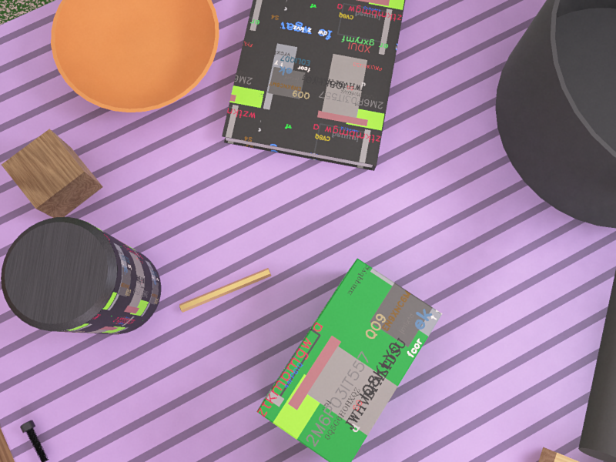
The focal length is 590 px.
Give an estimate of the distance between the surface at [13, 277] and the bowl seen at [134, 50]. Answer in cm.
23.5 cm.
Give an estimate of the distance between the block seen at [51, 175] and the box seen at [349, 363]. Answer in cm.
25.1 cm.
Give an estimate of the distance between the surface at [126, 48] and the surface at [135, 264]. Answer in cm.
20.5 cm.
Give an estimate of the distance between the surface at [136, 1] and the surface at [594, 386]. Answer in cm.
43.9 cm.
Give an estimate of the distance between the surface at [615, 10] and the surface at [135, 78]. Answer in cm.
40.9 cm.
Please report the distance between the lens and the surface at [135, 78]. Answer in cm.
48.5 cm.
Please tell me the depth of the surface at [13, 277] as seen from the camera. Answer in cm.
33.5 cm.
